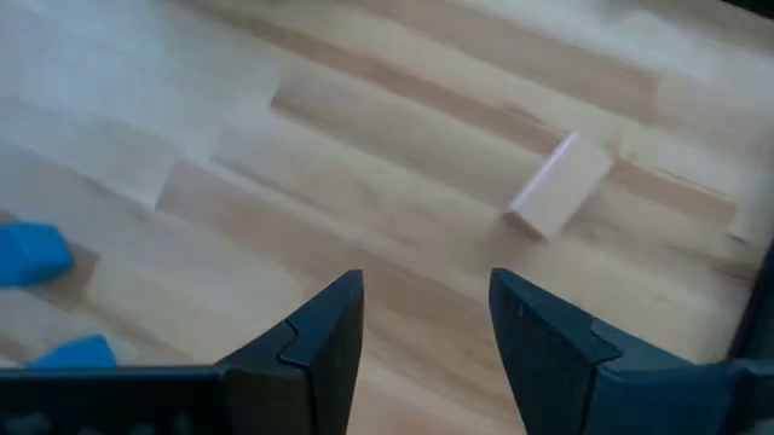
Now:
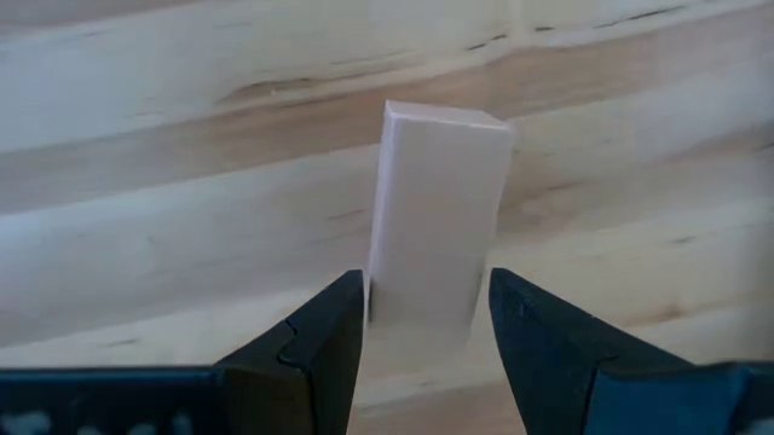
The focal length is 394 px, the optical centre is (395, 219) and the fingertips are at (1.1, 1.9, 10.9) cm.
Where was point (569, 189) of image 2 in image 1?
[615, 230]
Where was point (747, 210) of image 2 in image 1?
[700, 302]
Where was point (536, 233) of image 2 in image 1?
[589, 243]
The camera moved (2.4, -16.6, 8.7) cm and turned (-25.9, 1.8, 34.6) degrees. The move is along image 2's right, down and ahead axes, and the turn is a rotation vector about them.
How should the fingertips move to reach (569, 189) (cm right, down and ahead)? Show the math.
Match in image 1: (615, 230)
Lens distortion: small
With the camera's turn undone = (615, 230) rotated by (25.9, -1.8, -34.6) degrees = (541, -99)
Disparity in y = -99 - 189 = -288 px
Pixels from centre = -99 - 219 = -318 px
Depth = (focal length × move down - pixels from centre × move ahead) / disparity = (394 × (-16.6) - (-318) × 8.7) / (-288) = (-6540.4 - (-2766.6)) / (-288) = -3773.8 / (-288) = 13.1 cm
Right of the camera = (x - centre x) × depth / focal length = (569 - 395) × 13.1 / 394 = 5.8 cm
Down from the camera = (y - centre y) × depth / focal length = (189 - 219) × 13.1 / 394 = -1.0 cm
Offset = (right, down, depth) - fingertips = (5.8, -1.0, 13.1) - (1.1, 1.9, 10.9) = (4.7, -2.9, 2.2) cm
Between the fingers? no
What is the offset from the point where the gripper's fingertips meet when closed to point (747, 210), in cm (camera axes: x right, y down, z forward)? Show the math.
Match in image 1: (700, 302)
Lens distortion: small
With the camera's turn undone = (700, 302) rotated by (25.9, -1.8, -34.6) degrees = (652, -74)
Disparity in y = -74 - 210 = -284 px
Pixels from centre = -74 - 219 = -293 px
Depth = (focal length × move down - pixels from centre × move ahead) / disparity = (394 × (-16.6) - (-293) × 8.7) / (-284) = (-6540.4 - (-2549.1)) / (-284) = -3991.3 / (-284) = 14.1 cm
Right of the camera ≈ 12.8 cm
Down from the camera ≈ -0.3 cm
Offset = (right, down, depth) - fingertips = (12.8, -0.3, 14.1) - (1.1, 1.9, 10.9) = (11.7, -2.2, 3.2) cm
Between the fingers? no
